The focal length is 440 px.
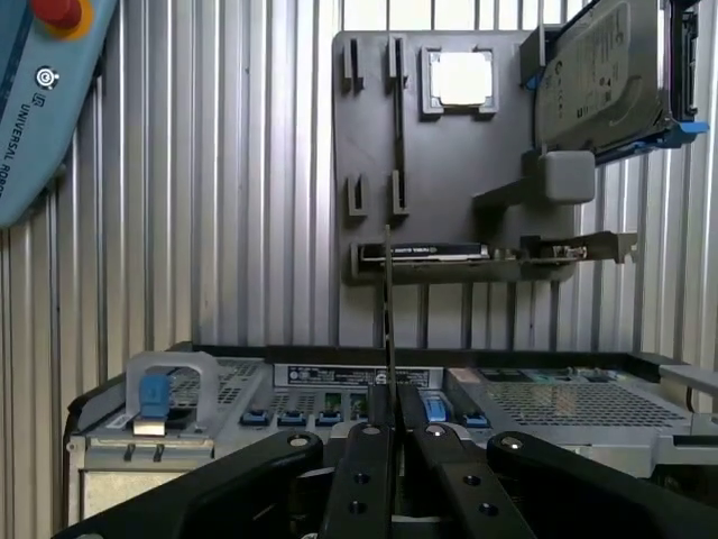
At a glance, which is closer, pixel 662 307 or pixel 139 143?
pixel 139 143

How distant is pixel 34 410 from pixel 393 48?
43.0 centimetres

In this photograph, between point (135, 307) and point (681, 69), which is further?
point (135, 307)

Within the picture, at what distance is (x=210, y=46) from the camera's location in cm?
37.2

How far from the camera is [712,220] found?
407mm

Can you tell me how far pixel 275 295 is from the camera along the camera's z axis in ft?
1.259

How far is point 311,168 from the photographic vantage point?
0.380m

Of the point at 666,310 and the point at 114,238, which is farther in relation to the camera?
the point at 666,310

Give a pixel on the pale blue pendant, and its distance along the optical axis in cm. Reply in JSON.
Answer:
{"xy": [39, 135], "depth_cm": 34.0}

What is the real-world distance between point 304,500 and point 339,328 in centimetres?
29.0

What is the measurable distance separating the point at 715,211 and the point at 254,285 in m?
0.429

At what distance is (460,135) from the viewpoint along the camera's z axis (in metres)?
0.379

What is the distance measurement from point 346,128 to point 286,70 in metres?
0.072

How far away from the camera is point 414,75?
0.373 m

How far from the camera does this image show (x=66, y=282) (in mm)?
373

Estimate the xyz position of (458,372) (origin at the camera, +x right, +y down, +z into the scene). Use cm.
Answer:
(8.2, 8.0, 36.2)

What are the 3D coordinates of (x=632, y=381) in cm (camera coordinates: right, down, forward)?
(22.2, 8.6, 35.5)

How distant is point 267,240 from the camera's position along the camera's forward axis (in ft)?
1.251
